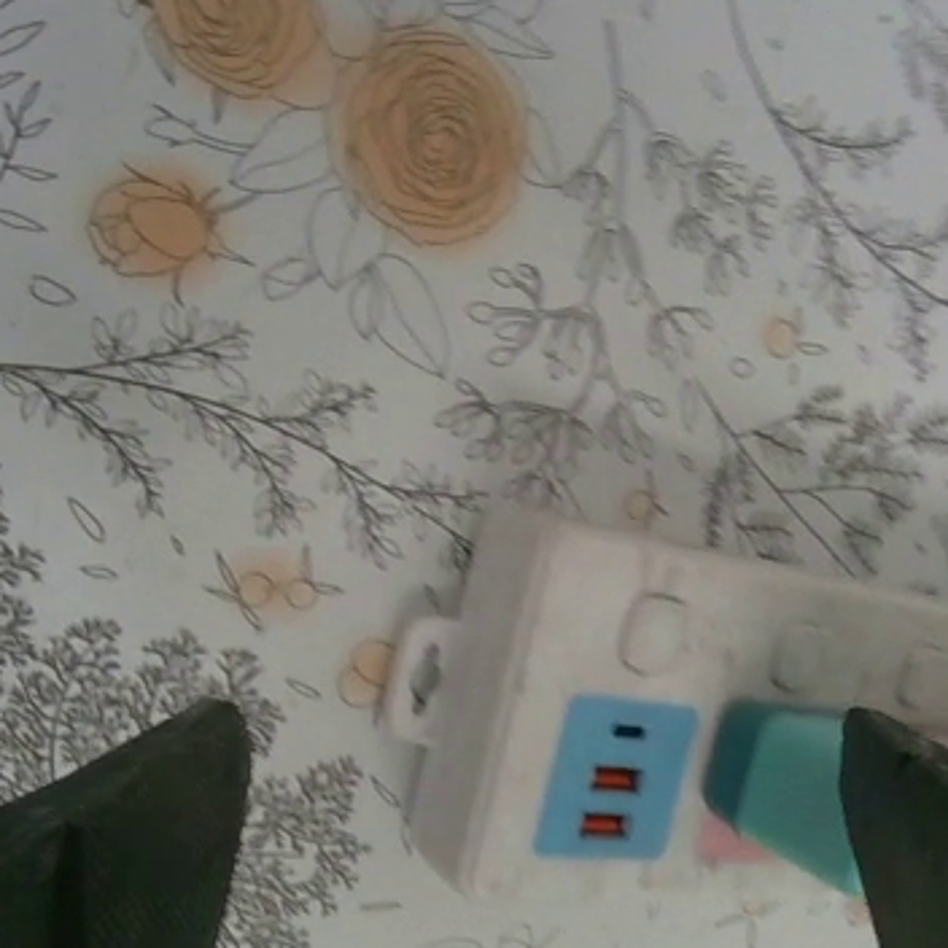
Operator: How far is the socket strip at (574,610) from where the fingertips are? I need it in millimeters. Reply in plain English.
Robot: From the end effector fingertips to the socket strip at (574,610) it is 58 mm.
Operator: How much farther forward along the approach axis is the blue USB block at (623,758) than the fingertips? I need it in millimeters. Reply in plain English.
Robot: For the fingertips to be even with the blue USB block at (623,758), the arm must advance 33 mm.
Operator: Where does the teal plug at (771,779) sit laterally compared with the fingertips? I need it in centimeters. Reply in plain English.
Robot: The left/right gap between the gripper fingers and the teal plug at (771,779) measures 4.8 cm right.
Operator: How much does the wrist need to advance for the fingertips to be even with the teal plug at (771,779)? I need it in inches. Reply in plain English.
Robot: Moving straight along its axis, the tool tip reaches the level of the teal plug at (771,779) after 1.1 in.
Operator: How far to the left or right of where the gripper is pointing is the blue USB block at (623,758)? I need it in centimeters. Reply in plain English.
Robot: Compared with the fingertips, the blue USB block at (623,758) sits off to the side by 1.7 cm right.
